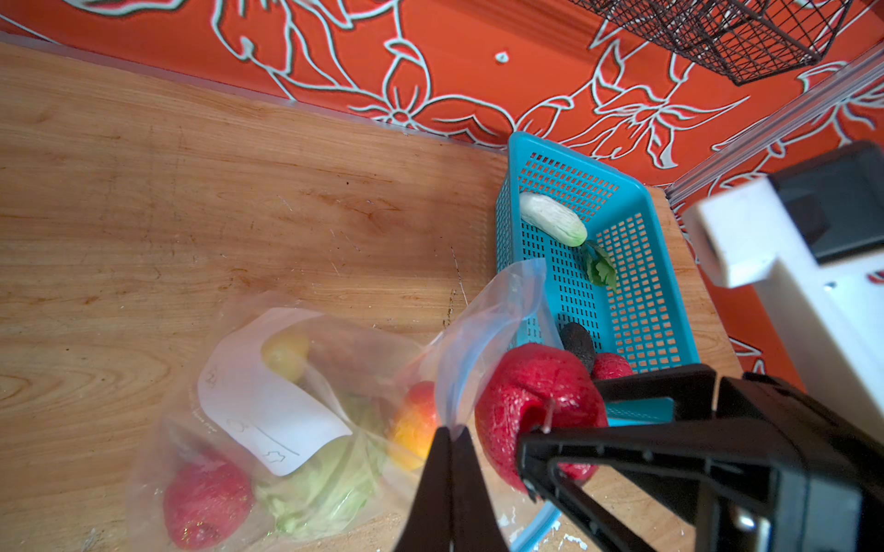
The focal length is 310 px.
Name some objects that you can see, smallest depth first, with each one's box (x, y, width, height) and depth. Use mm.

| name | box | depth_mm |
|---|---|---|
| blue plastic basket | [496, 132, 203, 419] | 449 |
| green leafy vegetable | [581, 240, 37, 53] | 501 |

